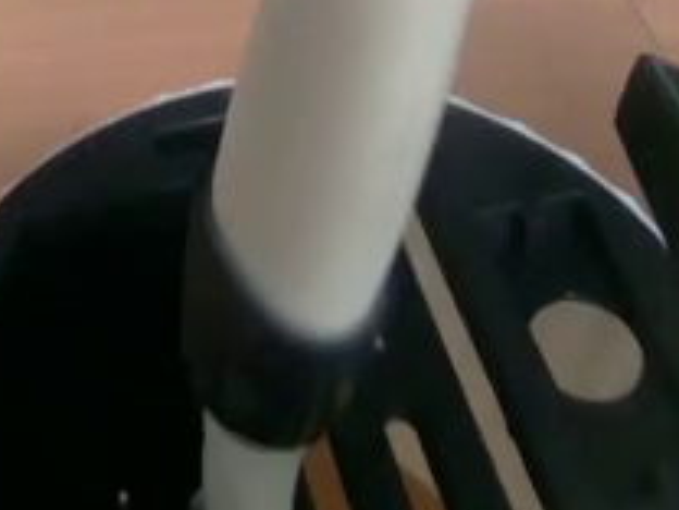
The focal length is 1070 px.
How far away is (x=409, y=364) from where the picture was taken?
0.196m

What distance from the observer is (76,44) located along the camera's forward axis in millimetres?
501

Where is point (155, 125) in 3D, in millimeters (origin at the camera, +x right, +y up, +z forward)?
(-38, 26, 212)

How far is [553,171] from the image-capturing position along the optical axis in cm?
22.0

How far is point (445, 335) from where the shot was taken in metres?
0.199

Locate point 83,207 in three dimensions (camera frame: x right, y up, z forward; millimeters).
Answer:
(-50, 9, 202)

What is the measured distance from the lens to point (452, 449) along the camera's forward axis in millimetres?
187

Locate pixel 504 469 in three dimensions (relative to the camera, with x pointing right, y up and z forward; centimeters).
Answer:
(2.6, -3.4, 18.5)

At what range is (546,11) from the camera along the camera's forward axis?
1.783 feet

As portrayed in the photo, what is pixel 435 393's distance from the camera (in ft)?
0.632

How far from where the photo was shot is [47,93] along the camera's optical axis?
1.579ft

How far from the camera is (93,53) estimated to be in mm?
498
